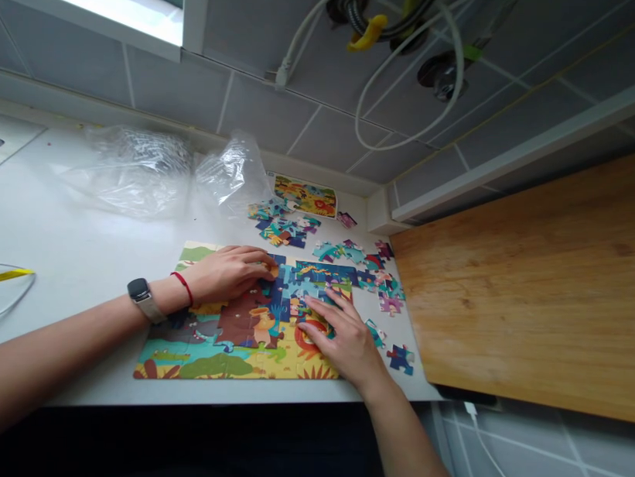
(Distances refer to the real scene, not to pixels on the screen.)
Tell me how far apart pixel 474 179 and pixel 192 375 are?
0.56 metres

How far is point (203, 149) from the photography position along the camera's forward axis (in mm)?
424

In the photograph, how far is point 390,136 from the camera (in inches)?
18.13

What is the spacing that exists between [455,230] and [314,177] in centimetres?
32.6

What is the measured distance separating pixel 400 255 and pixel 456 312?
0.17 meters

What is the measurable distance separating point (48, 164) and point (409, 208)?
638 mm

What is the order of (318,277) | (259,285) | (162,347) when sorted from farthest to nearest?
(318,277) > (259,285) > (162,347)

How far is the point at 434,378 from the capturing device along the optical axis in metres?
0.45

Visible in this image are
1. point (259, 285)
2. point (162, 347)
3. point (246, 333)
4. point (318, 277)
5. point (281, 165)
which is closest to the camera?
point (162, 347)

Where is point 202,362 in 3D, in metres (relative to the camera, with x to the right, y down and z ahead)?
(-0.148, 0.211, 0.308)

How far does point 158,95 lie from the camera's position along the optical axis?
344 mm

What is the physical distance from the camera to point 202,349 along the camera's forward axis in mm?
313

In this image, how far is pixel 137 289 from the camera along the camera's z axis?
0.842 feet

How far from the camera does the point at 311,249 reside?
0.48 m

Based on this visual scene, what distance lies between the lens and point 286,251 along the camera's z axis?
0.45 m

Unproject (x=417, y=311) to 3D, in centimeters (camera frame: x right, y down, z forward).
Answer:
(18.1, 17.7, 49.5)

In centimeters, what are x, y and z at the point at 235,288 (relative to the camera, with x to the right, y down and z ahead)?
(-11.5, 9.2, 32.8)

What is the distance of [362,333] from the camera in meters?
0.35

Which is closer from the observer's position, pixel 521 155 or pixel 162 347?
pixel 162 347

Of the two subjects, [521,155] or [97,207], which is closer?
[97,207]

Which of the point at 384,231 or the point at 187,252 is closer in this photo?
the point at 187,252

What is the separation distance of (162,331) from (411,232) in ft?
1.71

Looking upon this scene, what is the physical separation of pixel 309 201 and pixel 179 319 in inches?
14.90
